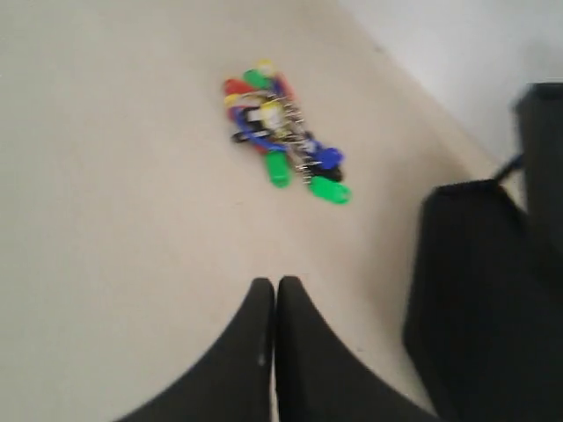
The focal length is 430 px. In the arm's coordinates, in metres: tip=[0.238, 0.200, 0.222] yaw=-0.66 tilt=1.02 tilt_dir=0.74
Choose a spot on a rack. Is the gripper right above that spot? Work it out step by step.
Rack: pixel (483, 264)
Where the gripper would land: below the image
Offset right in the image: about 0.296 m
Offset up in the image: about 0.170 m
Image right, in the arm's axes = (cos(yaw), sin(yaw)) = (cos(-0.66), sin(-0.66)) = (0.790, -0.613)
Image up, in the arm's axes = (-sin(yaw), cos(yaw)) = (0.613, 0.790)
Move = offset right * image right + offset up * image up = 0.296 * (0.790, -0.613) + 0.170 * (0.613, 0.790) = (0.338, -0.047) m
Target = tip + move = (0.238, 0.200) + (0.338, -0.047) = (0.576, 0.153) m
Length of the move = sqrt(0.338^2 + (-0.047)^2) = 0.341 m
Lined up (within 0.02 m)? 0.341 >= 0.02, so no
